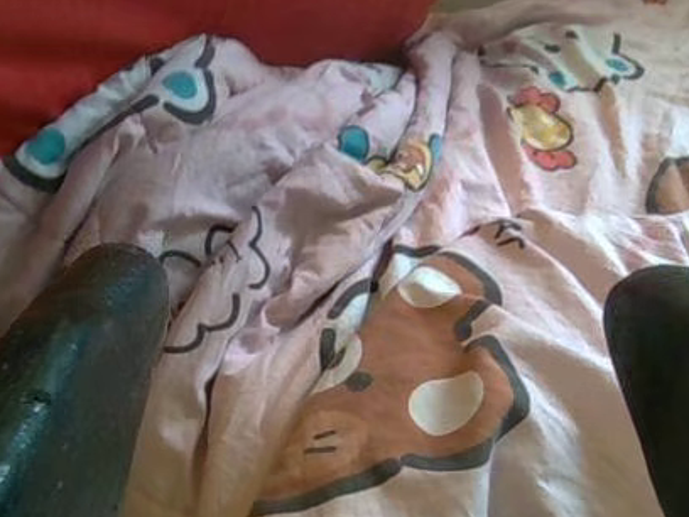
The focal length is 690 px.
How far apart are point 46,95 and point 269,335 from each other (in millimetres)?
212

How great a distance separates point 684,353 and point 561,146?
61.5 cm

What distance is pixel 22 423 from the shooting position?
2.37 inches

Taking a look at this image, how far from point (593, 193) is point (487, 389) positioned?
318 millimetres

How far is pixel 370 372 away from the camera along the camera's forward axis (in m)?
0.39

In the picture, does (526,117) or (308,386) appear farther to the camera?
(526,117)

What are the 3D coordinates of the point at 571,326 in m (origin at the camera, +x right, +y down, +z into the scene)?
(0.136, 0.041, 0.407)

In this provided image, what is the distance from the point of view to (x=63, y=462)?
0.07 metres

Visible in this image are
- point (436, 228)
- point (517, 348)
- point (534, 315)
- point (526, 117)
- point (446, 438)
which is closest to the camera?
point (446, 438)

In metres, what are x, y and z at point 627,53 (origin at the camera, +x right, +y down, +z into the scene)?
(0.348, -0.253, 0.827)

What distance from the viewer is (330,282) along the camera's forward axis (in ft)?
1.52

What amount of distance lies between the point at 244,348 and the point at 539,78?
502mm

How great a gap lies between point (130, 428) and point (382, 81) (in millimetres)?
617

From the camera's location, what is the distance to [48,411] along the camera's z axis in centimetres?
6.3

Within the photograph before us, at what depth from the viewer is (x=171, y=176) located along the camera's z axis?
1.493ft

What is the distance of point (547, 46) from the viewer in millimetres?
821

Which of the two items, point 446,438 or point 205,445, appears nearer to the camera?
point 446,438

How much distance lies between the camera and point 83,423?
0.07 meters

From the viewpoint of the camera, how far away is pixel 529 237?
0.47 m

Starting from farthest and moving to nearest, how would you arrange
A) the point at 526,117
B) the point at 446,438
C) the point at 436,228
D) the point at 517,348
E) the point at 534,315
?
the point at 526,117 → the point at 436,228 → the point at 534,315 → the point at 517,348 → the point at 446,438

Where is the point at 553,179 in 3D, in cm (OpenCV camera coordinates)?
(19.1, -7.2, 62.0)

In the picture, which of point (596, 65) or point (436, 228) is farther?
point (596, 65)

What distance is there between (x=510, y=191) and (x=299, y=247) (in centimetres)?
21.8
